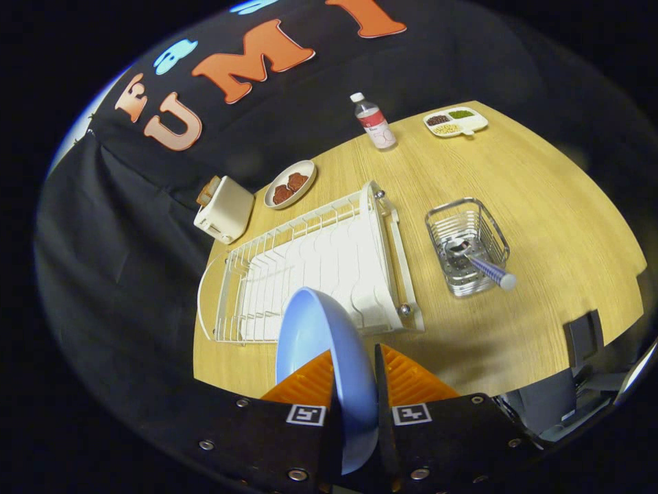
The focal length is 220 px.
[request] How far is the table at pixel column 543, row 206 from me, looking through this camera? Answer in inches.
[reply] 8.9 inches from the camera.
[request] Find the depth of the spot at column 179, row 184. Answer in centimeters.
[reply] That's 85.6 centimeters.
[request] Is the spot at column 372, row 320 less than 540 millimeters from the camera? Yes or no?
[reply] yes
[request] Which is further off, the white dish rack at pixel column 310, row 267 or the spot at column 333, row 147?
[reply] The spot at column 333, row 147 is the farther one.
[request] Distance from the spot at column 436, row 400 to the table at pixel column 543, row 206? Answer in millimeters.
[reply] The distance is about 365 millimeters.
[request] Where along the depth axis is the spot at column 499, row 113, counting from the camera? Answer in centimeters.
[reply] The depth is 34.7 centimeters.
